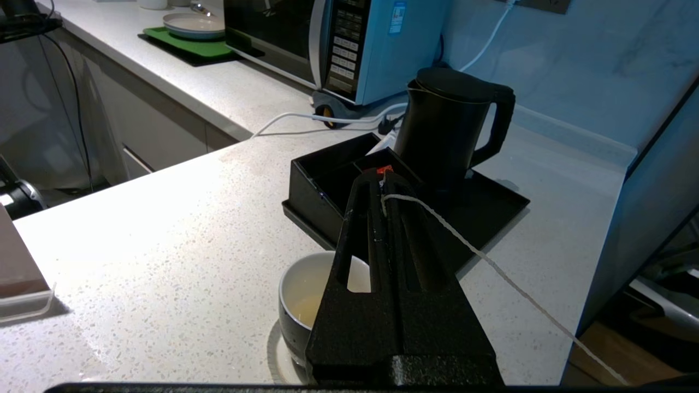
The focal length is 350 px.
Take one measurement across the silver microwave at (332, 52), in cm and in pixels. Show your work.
Actual span ≈ 52.1 cm
Opposite edges: (236, 52), (434, 52)
Span in the image = 434 - 236 = 198 px
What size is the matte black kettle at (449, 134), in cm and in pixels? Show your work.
Actual span ≈ 17.5 cm
Opposite edges: (433, 186), (468, 74)
Span in the image = sqrt((468 - 433)^2 + (186 - 74)^2) = 117 px
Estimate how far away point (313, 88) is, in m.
0.815
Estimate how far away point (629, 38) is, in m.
0.748
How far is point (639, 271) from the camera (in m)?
0.882
